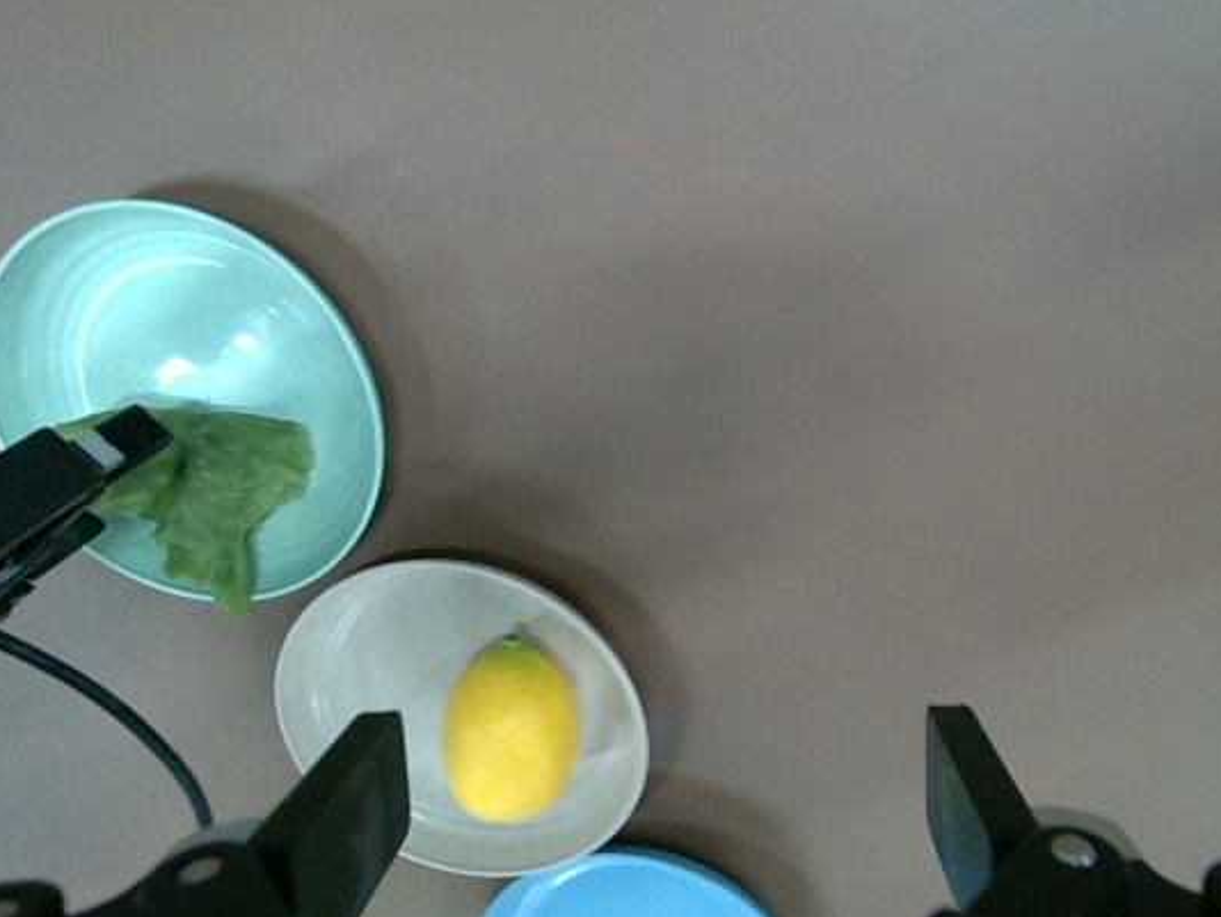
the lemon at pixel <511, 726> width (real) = 61 mm.
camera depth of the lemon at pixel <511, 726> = 394 mm.
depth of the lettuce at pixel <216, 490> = 394 mm.
